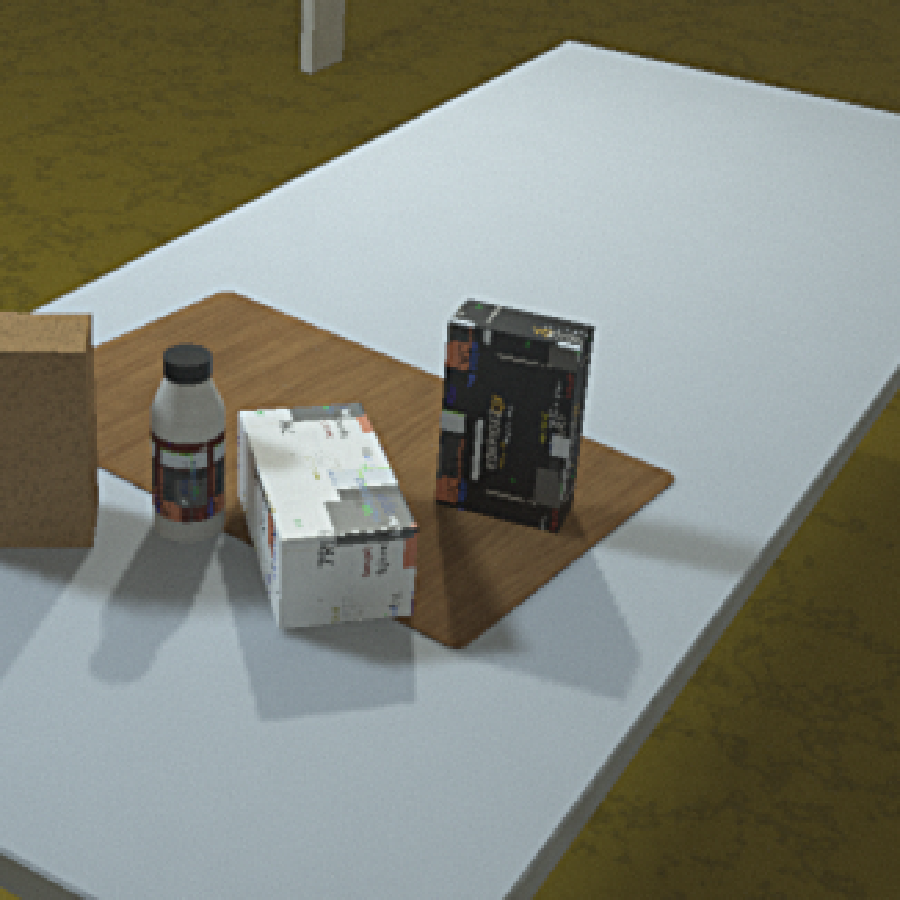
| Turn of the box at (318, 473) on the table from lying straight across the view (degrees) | 74 |
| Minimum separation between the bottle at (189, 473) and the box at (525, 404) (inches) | 5.6 |
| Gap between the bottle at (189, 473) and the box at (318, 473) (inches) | 0.5 |
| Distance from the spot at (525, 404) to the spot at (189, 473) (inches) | 8.5 |
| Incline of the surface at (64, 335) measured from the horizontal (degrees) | 0 |
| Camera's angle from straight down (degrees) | 59 |
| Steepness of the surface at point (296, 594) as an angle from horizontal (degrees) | 90 |
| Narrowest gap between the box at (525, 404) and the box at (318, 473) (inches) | 1.8 |
